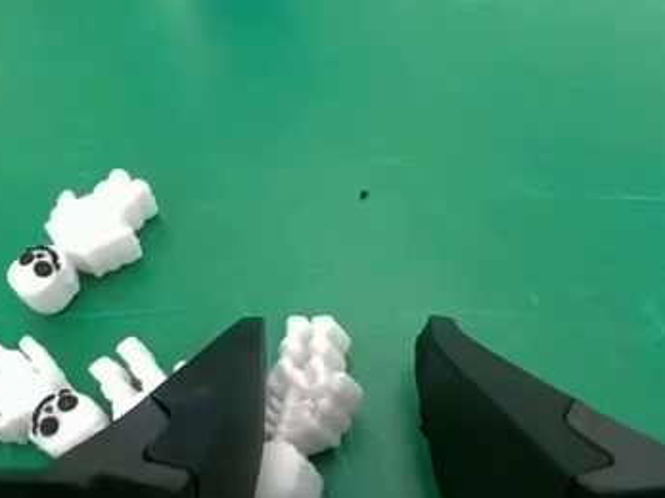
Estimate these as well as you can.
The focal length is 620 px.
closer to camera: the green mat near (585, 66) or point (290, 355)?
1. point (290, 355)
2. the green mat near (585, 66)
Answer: 1.
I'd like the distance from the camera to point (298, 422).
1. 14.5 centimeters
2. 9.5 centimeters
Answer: 2.
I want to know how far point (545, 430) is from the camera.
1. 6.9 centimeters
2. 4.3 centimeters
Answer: 1.
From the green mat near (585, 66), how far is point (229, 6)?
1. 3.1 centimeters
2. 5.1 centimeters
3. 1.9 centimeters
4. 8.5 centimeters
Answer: 4.
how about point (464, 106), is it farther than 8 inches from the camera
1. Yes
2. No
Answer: 2.
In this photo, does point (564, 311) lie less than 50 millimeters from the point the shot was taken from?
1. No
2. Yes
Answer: 1.
